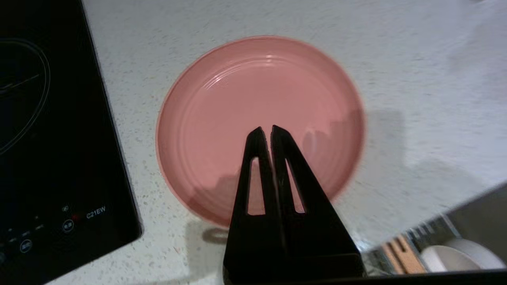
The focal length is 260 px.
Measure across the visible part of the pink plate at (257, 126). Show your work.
Physical size ≈ 19.7 cm
Endpoints: (157, 153), (359, 99)
Size in the image = √((359 - 157)² + (153 - 99)²) = 209 px
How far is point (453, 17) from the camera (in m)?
0.27
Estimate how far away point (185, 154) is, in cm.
26.4
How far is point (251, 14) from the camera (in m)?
0.30
